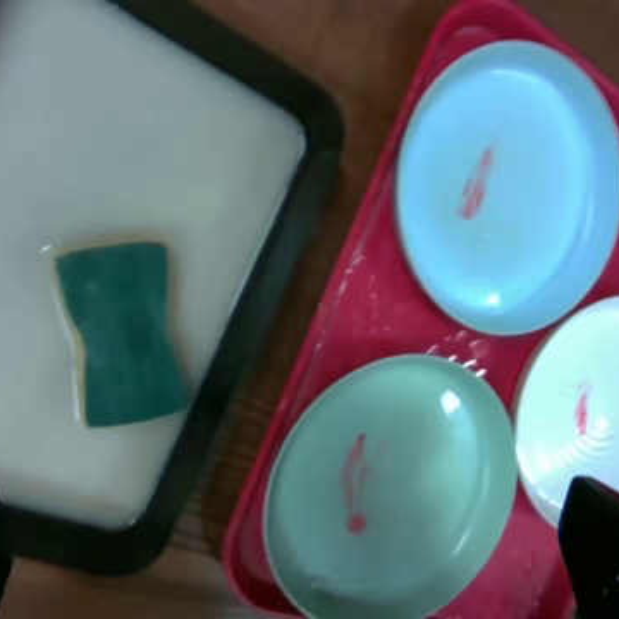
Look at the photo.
Input: What's the sponge's width? Reply in plain English.
Output: Looks like 4.9 cm.
Input: Next: overall length of the sponge. Reply in plain English.
Output: Roughly 9.0 cm.
Input: How far from the camera would you say the sponge is? Reply in plain English.
Output: Its depth is about 28.2 cm.
